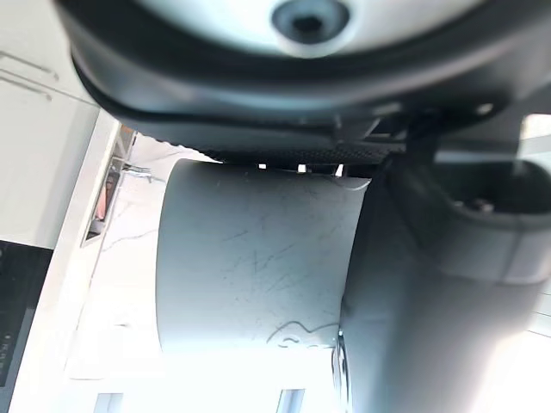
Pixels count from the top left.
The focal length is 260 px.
4 centimeters — is the spot at (230, 162) closer than that to the camera? Answer yes or no.
Answer: no
How far apart, point to point, are the spot at (230, 162) and the spot at (197, 361)? Answer in cm. Use a full sentence.
Answer: The Euclidean distance from the spot at (230, 162) to the spot at (197, 361) measures 6.4 centimeters.
please estimate depth for the spot at (247, 228)
Answer in cm. Use a full sentence.
Answer: The camera is separated from the spot at (247, 228) by 7.5 centimeters.
Camera-to-spot at (405, 171) range? Answer in cm. Use a full sentence.
Answer: Relative to the camera, the spot at (405, 171) sits at a depth of 4.7 centimeters.
Find the distance between the spot at (69, 174) and the camera. Answer in cm. Tell me briefly.
Answer: The spot at (69, 174) is at a depth of 70.6 centimeters.
what is distance of the spot at (264, 271) to the camera
Answer in cm. Use a full sentence.
Answer: The z-distance from the camera to the spot at (264, 271) is 7.2 centimeters.
